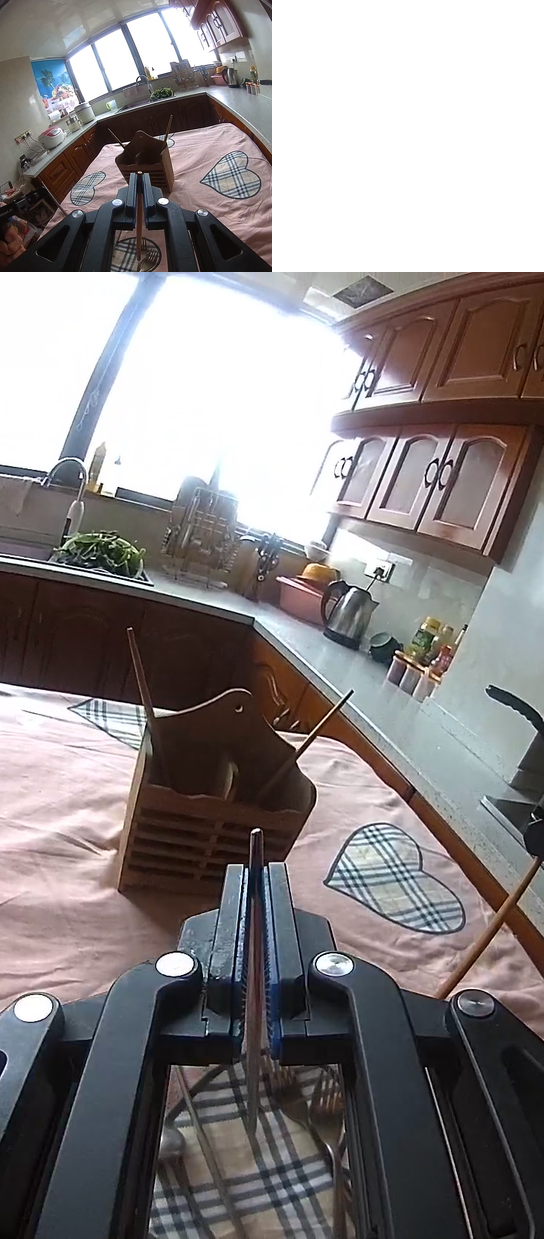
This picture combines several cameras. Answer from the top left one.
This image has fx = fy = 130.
Q1. What's the distance to the point at (81,150) from the camera position? Report lengths in meters.
A1. 1.39 metres

Q2. What's the distance to the point at (132,182) from the camera position? Report lengths in meters.
A2. 0.10 metres

Q3. What's the distance to the point at (116,194) from the camera position? Report lengths in meters.
A3. 0.42 metres

Q4. What's the distance to the point at (88,99) from the camera position? Report lengths in meters.
A4. 2.49 metres

Q5. What's the distance to the point at (206,111) from the camera position? Report lengths in meters.
A5. 1.27 metres

Q6. What's the distance to the point at (189,94) from the camera position? Report lengths in meters.
A6. 1.28 metres

